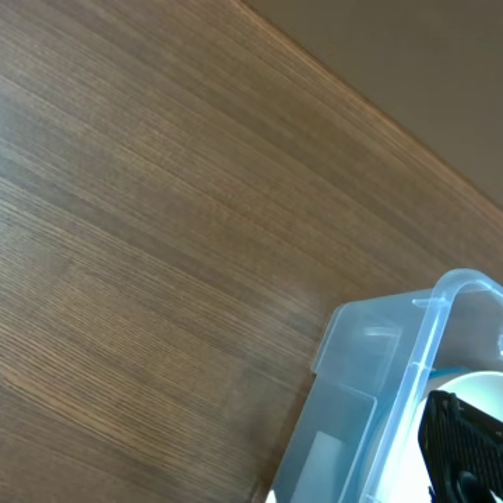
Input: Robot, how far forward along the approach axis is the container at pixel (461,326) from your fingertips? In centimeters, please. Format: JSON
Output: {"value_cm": 20.7}
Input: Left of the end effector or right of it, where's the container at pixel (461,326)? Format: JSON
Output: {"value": "right"}
